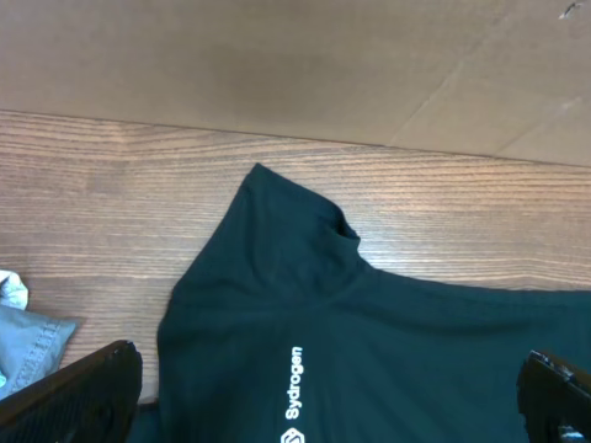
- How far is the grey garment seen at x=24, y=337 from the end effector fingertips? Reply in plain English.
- roughly 12.6 inches
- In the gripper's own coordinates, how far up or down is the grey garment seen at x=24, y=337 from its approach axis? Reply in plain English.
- Shift 5.6 inches down.
